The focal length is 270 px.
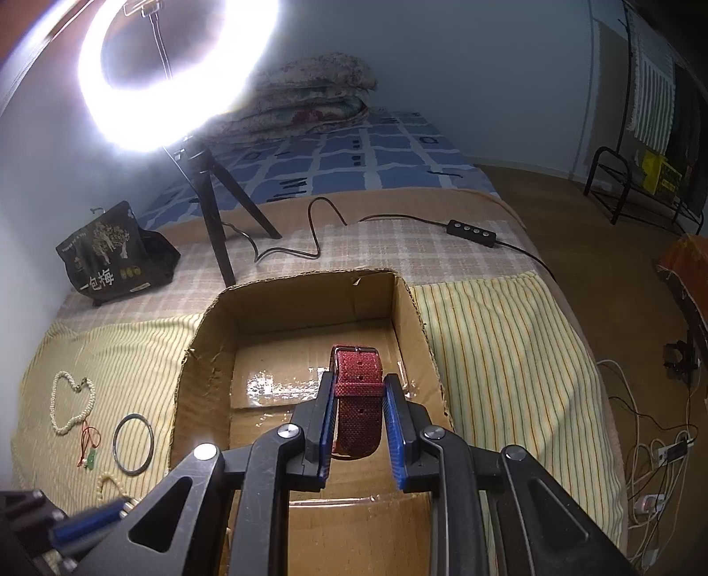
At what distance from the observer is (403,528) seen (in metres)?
0.14

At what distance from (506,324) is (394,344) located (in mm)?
116

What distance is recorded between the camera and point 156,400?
223 mm

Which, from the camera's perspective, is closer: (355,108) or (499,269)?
(499,269)

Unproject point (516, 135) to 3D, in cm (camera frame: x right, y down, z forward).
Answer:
(97.8, -105.3, 120.4)

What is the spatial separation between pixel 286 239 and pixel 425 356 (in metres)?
0.28

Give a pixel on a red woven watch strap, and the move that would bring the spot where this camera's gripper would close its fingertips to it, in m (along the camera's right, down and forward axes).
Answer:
(356, 399), offset (-0.001, 0.001, -0.022)

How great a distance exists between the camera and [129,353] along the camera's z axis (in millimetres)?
265

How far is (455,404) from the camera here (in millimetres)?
202

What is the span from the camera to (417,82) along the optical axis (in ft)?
3.44

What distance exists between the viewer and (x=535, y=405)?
187 mm

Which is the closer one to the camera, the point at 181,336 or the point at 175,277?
the point at 181,336

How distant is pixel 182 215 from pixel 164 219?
8.1 centimetres

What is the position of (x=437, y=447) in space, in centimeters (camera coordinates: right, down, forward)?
(2.5, 4.2, 7.3)

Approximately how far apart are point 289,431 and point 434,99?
1633mm

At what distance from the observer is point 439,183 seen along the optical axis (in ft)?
1.63

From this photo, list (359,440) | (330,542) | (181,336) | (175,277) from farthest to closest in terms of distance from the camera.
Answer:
(175,277) > (181,336) > (330,542) > (359,440)

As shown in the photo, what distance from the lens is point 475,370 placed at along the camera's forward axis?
21.8 cm
